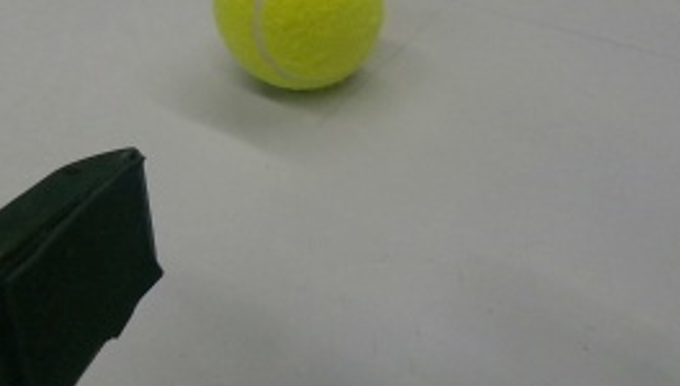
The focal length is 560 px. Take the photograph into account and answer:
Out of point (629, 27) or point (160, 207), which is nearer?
point (160, 207)

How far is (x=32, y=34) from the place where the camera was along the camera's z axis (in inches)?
10.38

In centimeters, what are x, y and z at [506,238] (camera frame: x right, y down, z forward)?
(5.3, 1.4, 17.6)

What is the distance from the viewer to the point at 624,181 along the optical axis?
0.641 feet

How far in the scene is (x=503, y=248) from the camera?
0.173m

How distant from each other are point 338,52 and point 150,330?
0.112 m

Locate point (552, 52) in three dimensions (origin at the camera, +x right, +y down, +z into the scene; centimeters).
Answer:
(10.3, -6.8, 26.0)

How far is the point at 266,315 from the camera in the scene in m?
0.156

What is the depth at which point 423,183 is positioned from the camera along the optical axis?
7.63 inches

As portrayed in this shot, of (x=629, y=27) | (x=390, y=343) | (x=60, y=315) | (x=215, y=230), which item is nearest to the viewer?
(x=60, y=315)

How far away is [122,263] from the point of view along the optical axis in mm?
82

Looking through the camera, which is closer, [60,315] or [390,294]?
[60,315]

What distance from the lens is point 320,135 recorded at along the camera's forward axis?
0.213 m

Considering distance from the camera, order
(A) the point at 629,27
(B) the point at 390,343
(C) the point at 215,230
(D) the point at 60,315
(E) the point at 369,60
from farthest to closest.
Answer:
(A) the point at 629,27
(E) the point at 369,60
(C) the point at 215,230
(B) the point at 390,343
(D) the point at 60,315

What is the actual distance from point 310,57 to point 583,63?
5.39 inches

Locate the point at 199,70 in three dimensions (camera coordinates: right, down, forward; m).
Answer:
(-0.060, -0.053, 0.244)

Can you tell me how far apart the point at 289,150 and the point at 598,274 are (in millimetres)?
112

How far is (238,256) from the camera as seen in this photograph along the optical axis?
171 mm

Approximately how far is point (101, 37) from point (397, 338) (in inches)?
7.97

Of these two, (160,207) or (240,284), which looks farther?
(160,207)

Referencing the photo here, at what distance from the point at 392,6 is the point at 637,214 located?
168mm

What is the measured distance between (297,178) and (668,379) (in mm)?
124

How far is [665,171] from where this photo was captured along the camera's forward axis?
19.9 centimetres
